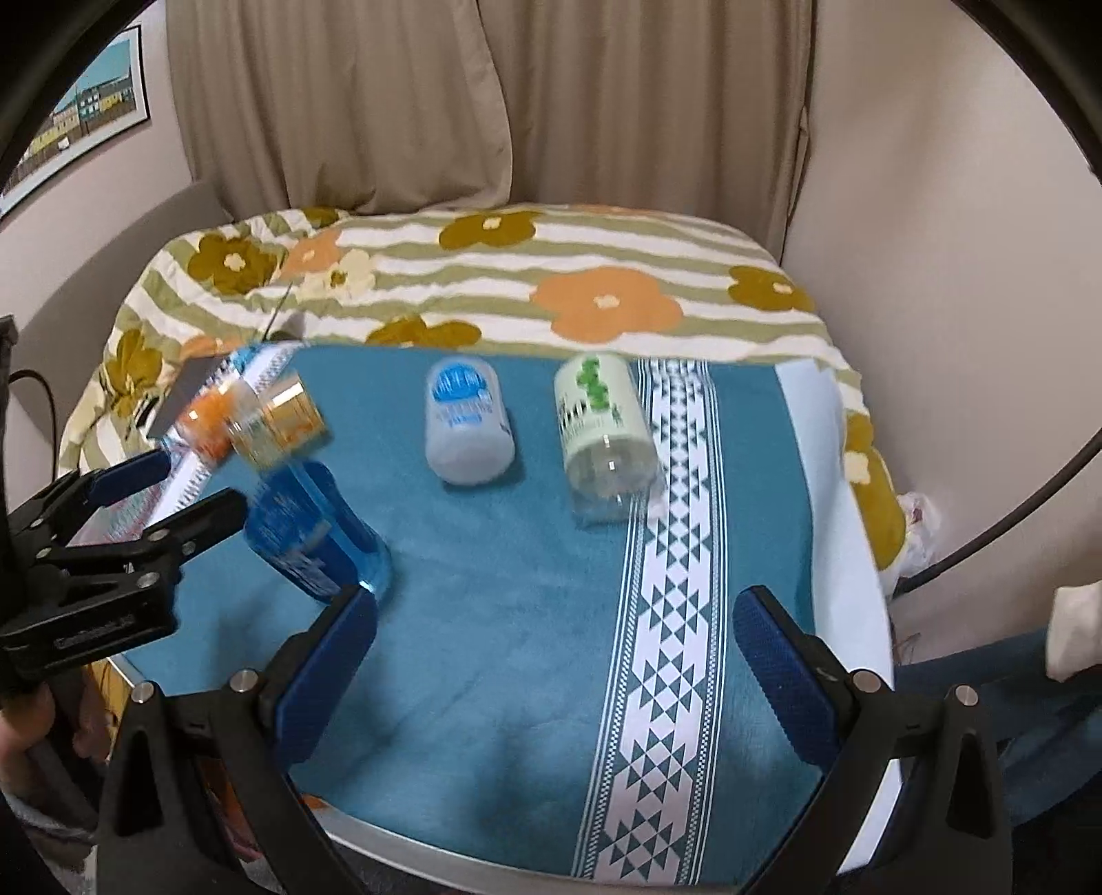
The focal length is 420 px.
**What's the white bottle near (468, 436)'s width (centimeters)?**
5.5

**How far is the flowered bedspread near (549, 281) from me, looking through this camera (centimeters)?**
80.9

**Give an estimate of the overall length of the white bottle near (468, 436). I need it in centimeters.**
9.2

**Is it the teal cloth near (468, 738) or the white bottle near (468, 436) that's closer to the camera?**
teal cloth

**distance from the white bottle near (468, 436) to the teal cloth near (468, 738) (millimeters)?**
182

